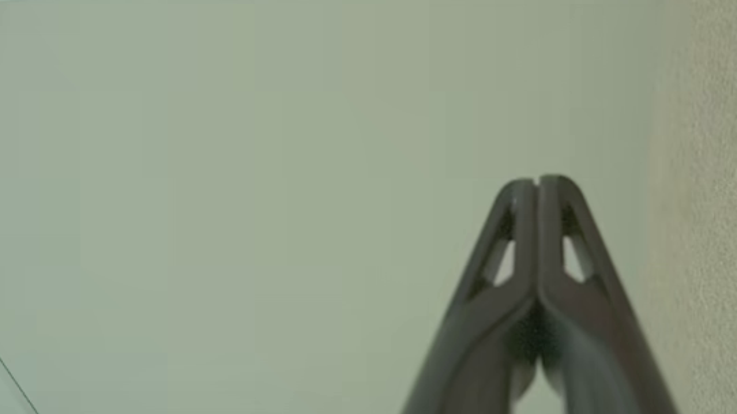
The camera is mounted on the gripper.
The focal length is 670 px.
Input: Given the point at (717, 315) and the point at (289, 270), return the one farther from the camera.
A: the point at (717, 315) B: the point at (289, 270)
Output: B
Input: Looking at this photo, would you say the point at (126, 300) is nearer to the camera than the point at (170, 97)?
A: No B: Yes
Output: A
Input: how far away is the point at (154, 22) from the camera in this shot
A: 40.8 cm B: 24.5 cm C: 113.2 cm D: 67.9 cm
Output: D
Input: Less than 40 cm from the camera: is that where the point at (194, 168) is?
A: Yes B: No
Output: B
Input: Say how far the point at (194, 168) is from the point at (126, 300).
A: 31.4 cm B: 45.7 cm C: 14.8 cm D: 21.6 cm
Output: D
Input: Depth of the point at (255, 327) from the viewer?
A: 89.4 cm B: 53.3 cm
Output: A
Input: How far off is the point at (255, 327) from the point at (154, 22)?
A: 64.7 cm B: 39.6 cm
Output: B
